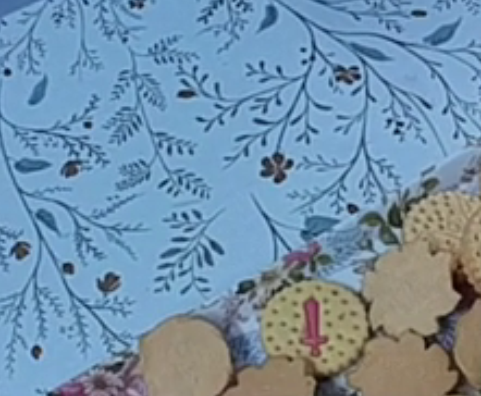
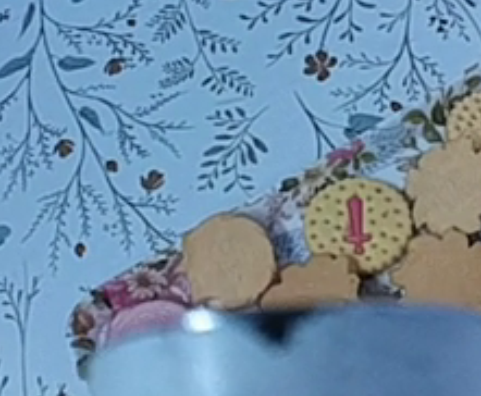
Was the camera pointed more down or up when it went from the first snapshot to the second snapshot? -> down
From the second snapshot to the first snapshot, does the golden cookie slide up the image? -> no
